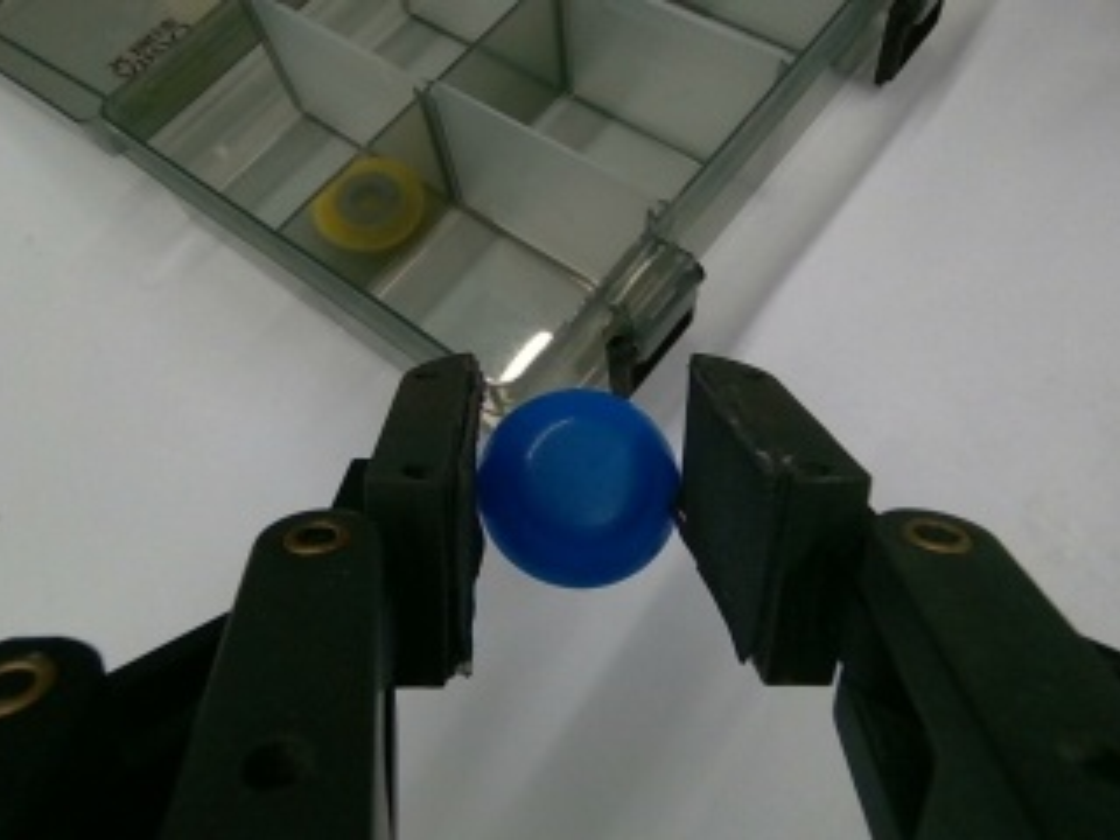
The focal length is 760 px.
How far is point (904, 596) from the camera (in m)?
0.07
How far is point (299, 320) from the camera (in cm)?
20.0
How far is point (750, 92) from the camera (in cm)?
17.5
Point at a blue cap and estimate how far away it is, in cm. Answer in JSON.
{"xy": [575, 488], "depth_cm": 9.7}
